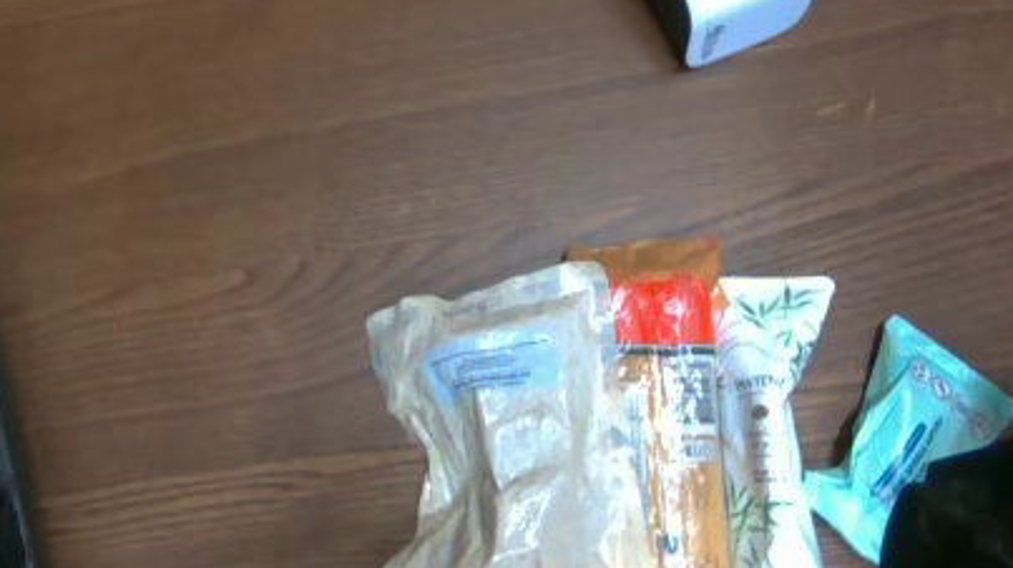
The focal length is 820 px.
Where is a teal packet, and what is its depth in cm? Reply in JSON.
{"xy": [933, 413], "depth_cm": 44.7}
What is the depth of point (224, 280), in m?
0.53
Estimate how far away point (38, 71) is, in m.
0.58
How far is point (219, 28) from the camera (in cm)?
57.9
